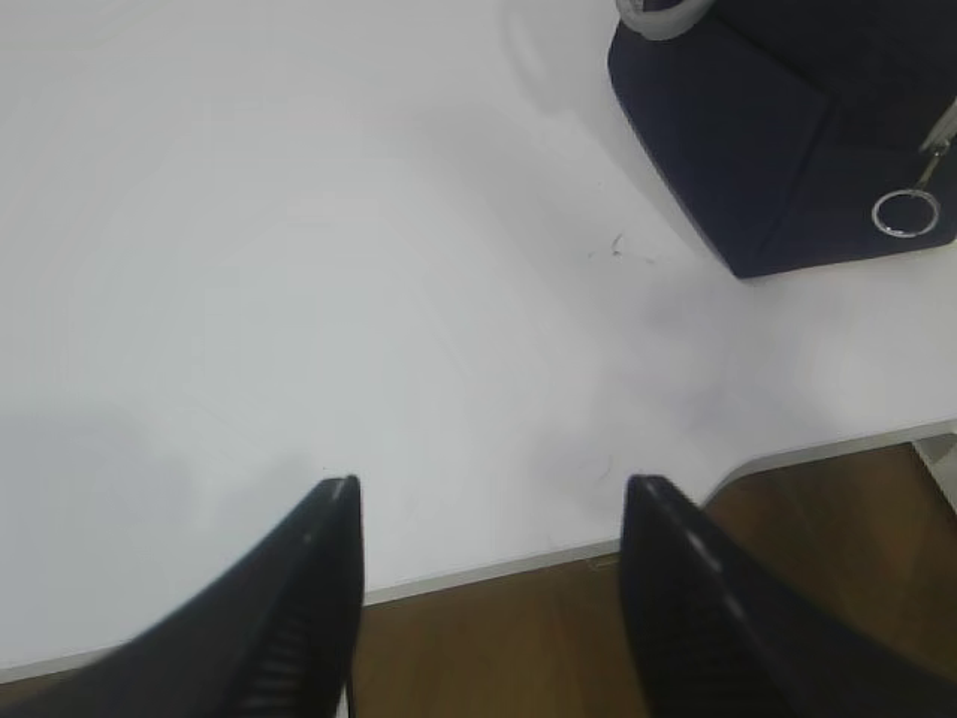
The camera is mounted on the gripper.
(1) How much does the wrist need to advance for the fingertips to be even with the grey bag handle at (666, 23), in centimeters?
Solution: 34.0 cm from the fingertips.
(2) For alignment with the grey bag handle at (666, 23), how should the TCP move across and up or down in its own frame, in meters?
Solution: You'd move 0.098 m to the right and 0.086 m up.
